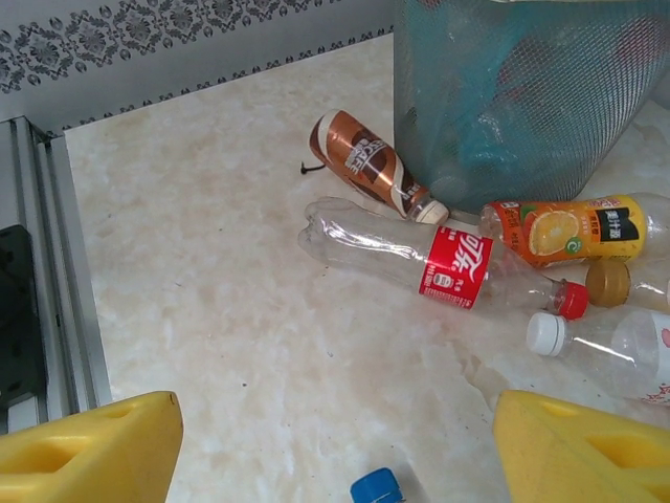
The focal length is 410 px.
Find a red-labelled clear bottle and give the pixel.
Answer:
[445, 262]

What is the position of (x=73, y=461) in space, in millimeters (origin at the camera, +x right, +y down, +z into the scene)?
(-40, 32, 63)

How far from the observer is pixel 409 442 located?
306 mm

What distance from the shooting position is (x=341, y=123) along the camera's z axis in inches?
16.67

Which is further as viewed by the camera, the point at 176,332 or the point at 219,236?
the point at 219,236

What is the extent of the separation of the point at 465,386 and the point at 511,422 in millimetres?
261

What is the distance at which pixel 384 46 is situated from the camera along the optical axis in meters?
0.631

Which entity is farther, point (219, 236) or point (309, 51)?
point (309, 51)

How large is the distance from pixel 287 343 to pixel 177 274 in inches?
5.28

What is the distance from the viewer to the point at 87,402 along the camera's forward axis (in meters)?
0.339

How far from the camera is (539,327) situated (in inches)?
12.19

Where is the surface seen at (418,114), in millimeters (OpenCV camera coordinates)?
(77, -131, 380)

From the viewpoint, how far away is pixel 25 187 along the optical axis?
47.9 cm

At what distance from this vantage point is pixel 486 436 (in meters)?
0.307

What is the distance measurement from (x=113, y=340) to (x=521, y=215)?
0.371 metres

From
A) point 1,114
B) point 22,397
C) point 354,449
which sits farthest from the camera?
point 1,114

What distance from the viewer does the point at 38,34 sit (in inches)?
19.69

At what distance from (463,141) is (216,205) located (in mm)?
262
